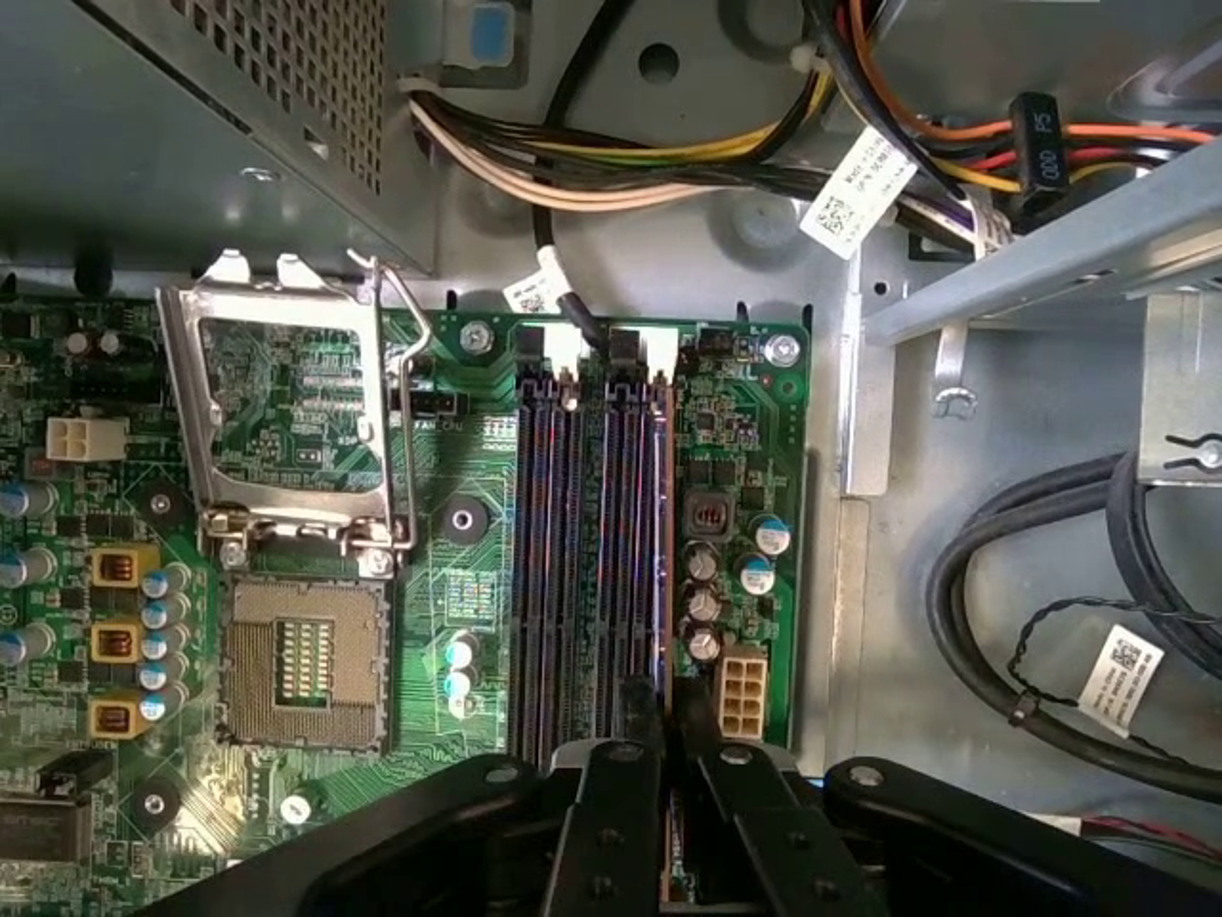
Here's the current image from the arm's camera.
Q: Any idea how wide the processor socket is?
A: roughly 4.0 centimetres
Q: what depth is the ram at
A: 16.2 centimetres from the camera.
